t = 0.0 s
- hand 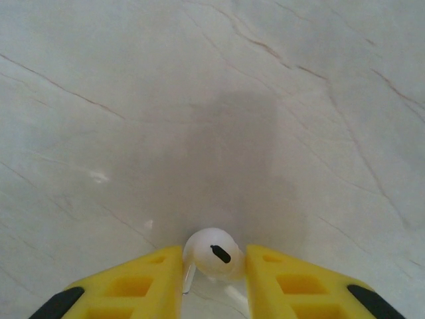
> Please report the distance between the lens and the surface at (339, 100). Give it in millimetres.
Approximately 87 millimetres
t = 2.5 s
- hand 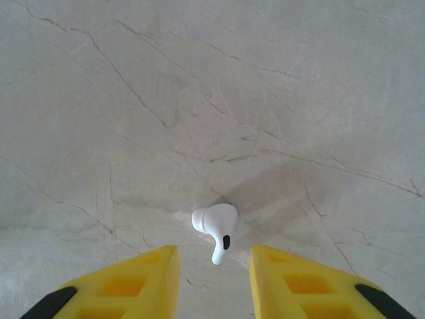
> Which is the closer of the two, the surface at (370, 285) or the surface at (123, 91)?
The surface at (370, 285)
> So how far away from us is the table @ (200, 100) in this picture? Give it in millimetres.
Approximately 120 millimetres
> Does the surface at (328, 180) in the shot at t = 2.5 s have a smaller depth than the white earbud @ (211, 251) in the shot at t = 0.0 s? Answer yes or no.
No
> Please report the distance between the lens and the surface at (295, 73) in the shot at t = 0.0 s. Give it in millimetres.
Approximately 87 millimetres
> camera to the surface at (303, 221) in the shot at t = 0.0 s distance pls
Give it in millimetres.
Approximately 94 millimetres
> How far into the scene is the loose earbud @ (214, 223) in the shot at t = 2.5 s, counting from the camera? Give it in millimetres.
Approximately 118 millimetres
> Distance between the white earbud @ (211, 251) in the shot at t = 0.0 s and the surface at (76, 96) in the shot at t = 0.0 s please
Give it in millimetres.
Approximately 73 millimetres
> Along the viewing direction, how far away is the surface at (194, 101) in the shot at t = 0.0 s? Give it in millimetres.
Approximately 91 millimetres
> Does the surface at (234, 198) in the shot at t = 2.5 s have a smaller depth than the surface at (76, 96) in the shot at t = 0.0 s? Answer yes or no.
No
